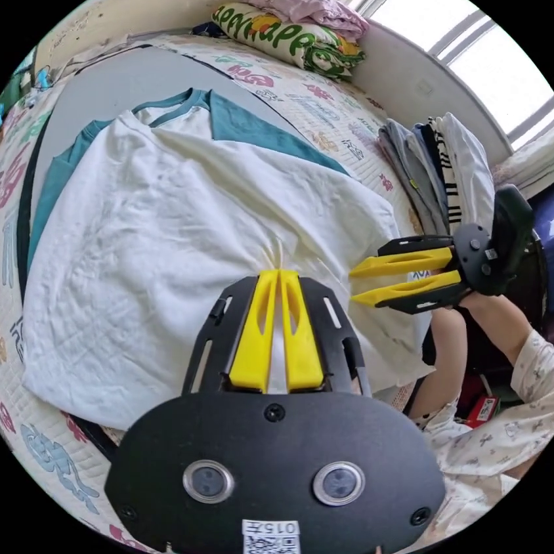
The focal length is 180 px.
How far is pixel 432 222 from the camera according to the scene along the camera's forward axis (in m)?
0.393

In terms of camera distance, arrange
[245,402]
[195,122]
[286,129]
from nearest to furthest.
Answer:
[245,402]
[195,122]
[286,129]

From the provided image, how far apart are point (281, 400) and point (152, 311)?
153 mm

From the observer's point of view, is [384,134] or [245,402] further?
[384,134]

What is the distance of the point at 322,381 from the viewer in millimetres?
63

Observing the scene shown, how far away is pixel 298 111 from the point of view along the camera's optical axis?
355 millimetres

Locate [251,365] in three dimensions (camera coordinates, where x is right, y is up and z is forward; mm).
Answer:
(-10, -35, 68)

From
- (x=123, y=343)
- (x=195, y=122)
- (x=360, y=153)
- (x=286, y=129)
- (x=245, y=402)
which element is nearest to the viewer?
(x=245, y=402)

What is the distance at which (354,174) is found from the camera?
0.334m

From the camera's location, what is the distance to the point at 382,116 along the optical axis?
2.491 feet

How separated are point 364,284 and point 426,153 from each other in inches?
20.67

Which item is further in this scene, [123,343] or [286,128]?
[286,128]

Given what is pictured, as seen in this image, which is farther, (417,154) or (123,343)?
(417,154)

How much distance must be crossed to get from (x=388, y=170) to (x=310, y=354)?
1.959 feet

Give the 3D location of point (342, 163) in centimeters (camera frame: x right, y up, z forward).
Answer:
(13.9, 24.0, 33.4)

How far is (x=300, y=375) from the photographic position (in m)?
0.065

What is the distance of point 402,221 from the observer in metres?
0.370

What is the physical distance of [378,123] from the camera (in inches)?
25.17

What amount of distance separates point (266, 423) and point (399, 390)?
1.034 feet

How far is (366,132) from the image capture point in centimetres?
48.5

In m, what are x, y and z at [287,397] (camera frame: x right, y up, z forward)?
(0.003, -0.038, 0.051)

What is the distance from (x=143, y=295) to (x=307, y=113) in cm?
54.4
